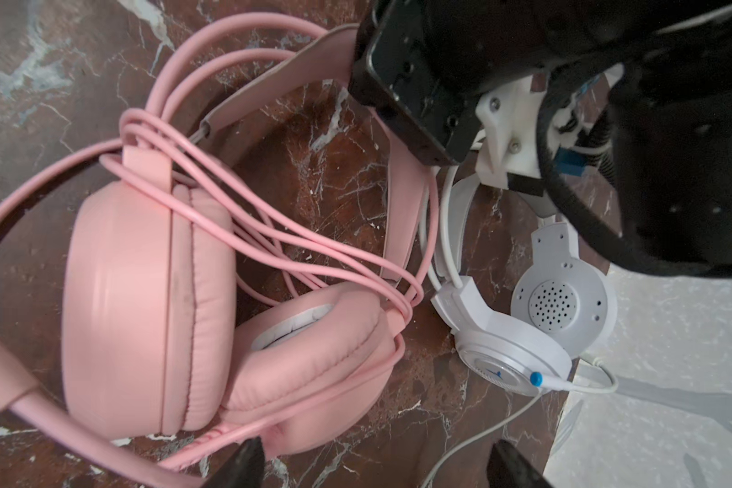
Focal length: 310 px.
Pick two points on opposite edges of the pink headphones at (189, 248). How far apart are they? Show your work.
Actual size ≈ 18.6 cm
Edge pixels: (98, 143), (347, 428)
Apparent size = √((347 − 98)² + (428 − 143)²) = 378 px
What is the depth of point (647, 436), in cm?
40.7
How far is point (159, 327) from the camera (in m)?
0.100
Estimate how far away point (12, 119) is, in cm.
14.5
